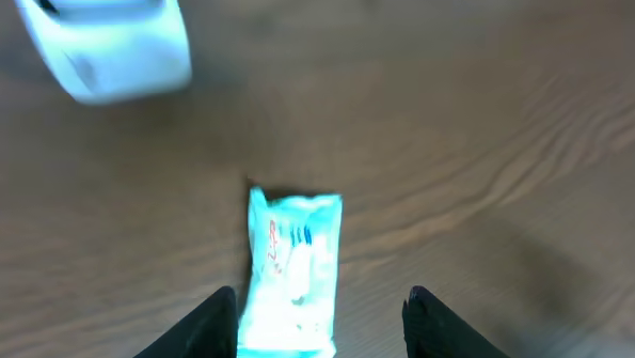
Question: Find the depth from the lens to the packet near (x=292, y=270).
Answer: 253 millimetres

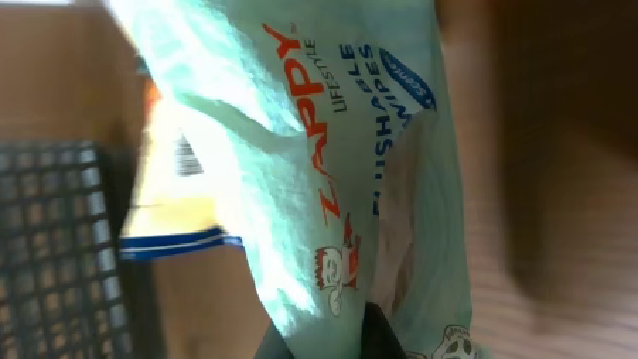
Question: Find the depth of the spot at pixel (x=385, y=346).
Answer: 75 millimetres

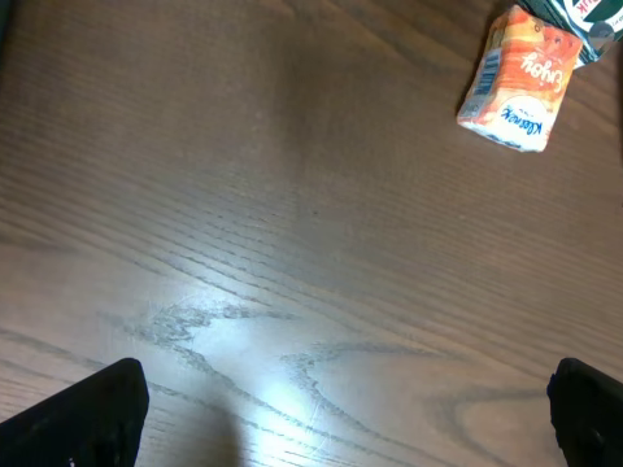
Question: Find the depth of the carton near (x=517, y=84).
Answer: 237 millimetres

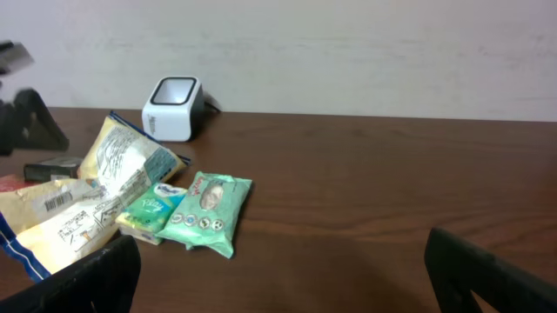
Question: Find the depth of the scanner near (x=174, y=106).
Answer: 486 millimetres

